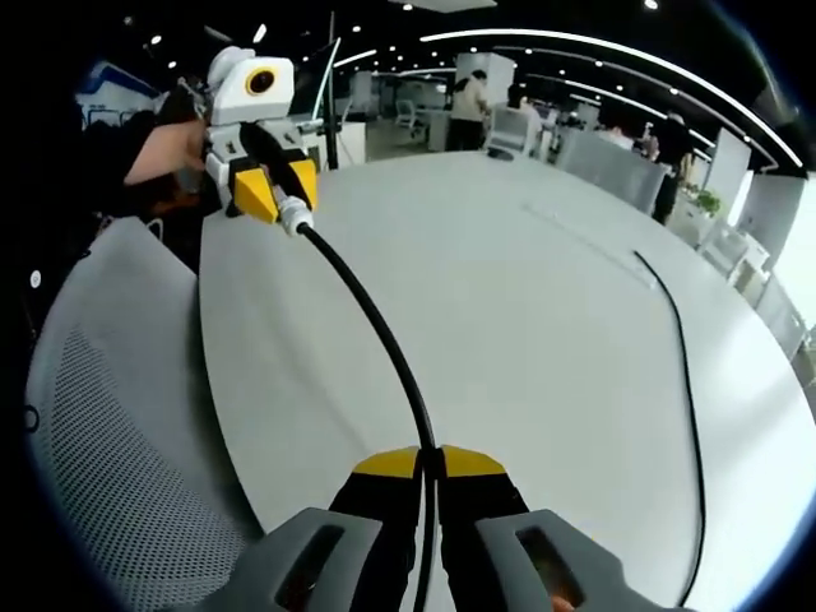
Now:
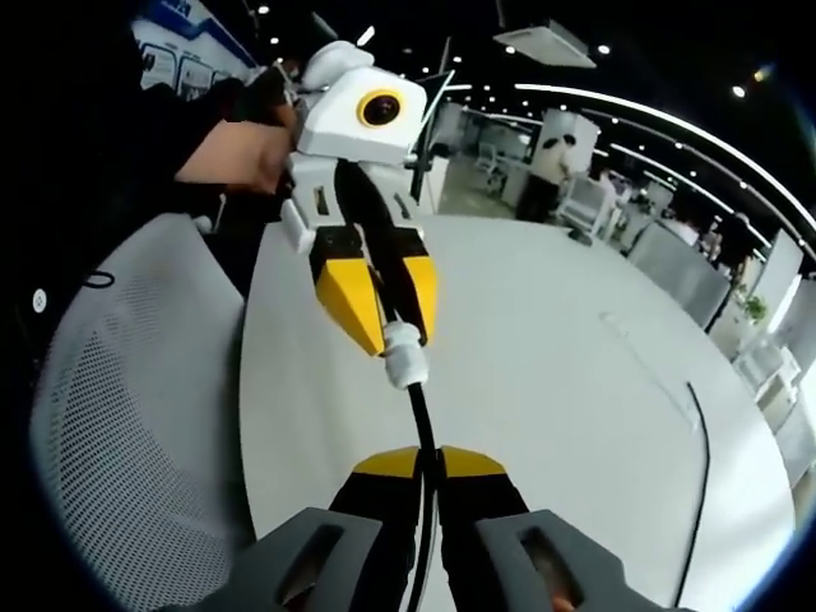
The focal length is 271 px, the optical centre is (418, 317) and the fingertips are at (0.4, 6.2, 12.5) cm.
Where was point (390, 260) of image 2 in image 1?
[282, 169]
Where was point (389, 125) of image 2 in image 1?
[269, 90]
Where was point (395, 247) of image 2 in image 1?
[283, 157]
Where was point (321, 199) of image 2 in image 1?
[231, 147]
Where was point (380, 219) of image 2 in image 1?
[273, 148]
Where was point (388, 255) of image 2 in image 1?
[280, 167]
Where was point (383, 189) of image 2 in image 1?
[274, 132]
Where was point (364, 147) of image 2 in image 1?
[255, 109]
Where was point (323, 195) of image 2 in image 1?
[232, 145]
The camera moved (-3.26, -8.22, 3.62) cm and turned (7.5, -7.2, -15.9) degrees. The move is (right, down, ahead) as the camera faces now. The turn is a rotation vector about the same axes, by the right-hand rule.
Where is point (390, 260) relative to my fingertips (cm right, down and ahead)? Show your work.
In image 1: (282, 169)
Lens distortion: too large to triangulate
Depth by eye ~ 15.1 cm
Right of the camera = (x - centre x) * depth / focal length = (390 - 418) * 15.1 / 271 = -1.6 cm
Down from the camera = (y - centre y) * depth / focal length = (260 - 317) * 15.1 / 271 = -3.2 cm
From the fingertips = (right, down, depth) - fingertips = (-1.6, -3.2, 15.1) - (0.4, 6.2, 12.5) = (-2.0, -9.4, 2.6) cm
If I closed now, would that point be between the fingertips? no
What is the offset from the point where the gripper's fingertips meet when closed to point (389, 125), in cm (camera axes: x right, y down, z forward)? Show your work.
In image 1: (269, 90)
Lens distortion: too large to triangulate
Depth by eye ~ 14.9 cm
Right of the camera ~ -2.0 cm
Down from the camera ~ -13.0 cm
From the fingertips = (right, down, depth) - fingertips = (-2.0, -13.0, 14.9) - (0.4, 6.2, 12.5) = (-2.4, -19.2, 2.4) cm
If I closed now, would that point be between the fingertips? no
